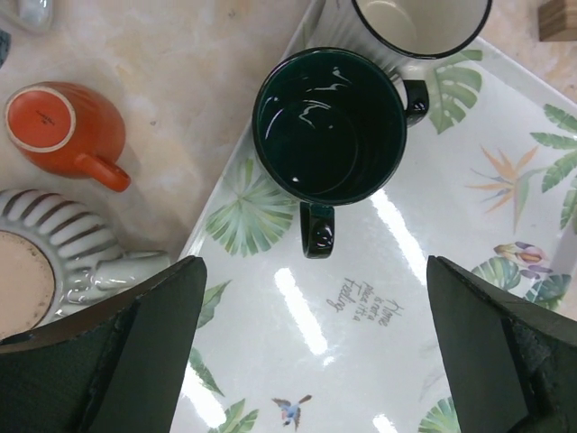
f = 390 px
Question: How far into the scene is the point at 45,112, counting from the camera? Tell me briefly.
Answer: Looks like 234mm.

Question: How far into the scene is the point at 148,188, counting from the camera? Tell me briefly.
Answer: Looks like 295mm.

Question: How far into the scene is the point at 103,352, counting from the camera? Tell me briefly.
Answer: Looks like 81mm.

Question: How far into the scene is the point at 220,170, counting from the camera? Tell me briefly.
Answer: Looks like 301mm.

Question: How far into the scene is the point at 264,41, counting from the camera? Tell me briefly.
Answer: Looks like 300mm.

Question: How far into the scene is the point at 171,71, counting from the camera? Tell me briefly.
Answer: Looks like 292mm.

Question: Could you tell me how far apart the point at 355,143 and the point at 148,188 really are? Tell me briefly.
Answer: 158mm

